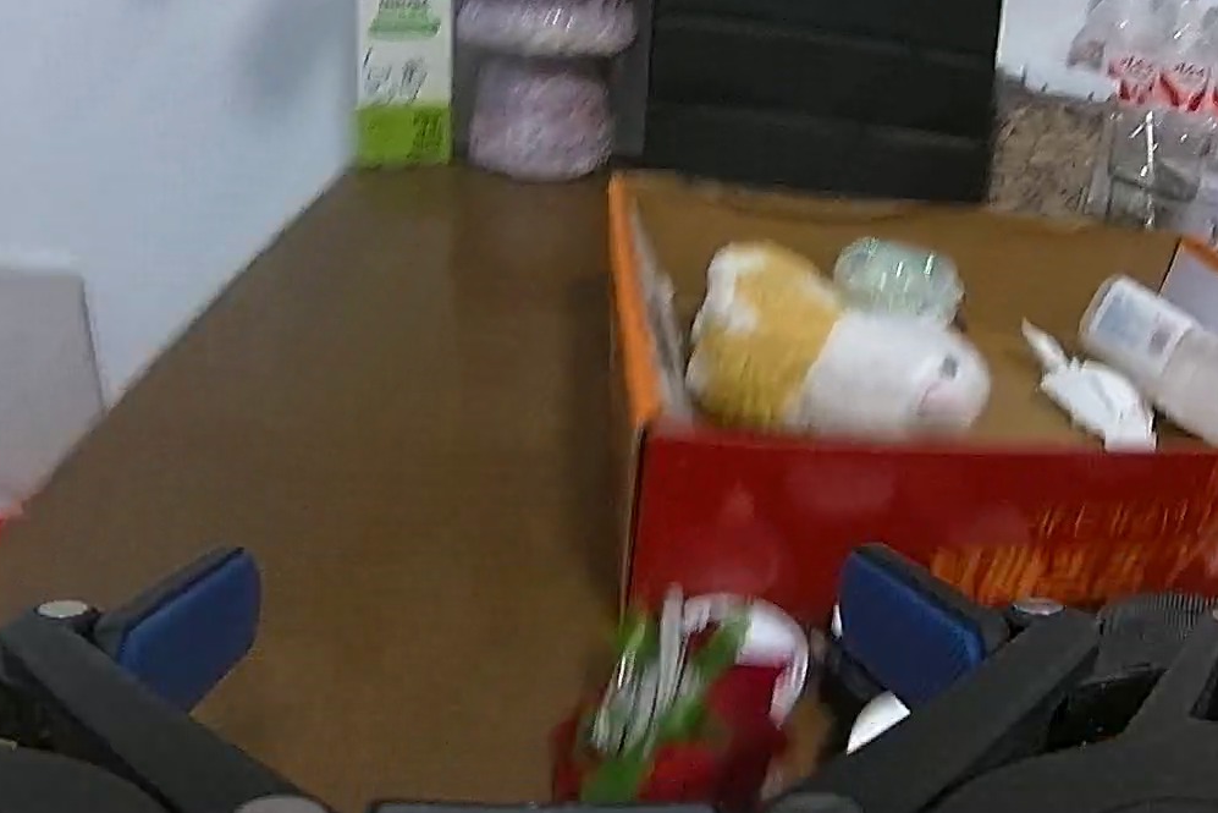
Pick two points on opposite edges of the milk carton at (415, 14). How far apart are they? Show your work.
Actual size ≈ 7.0 cm
Opposite edges: (358, 14), (451, 15)
Size in the image = sqrt((451 - 358)^2 + (15 - 14)^2) = 93 px
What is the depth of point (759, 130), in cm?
63.8
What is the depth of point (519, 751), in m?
0.22
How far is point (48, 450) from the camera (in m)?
0.99
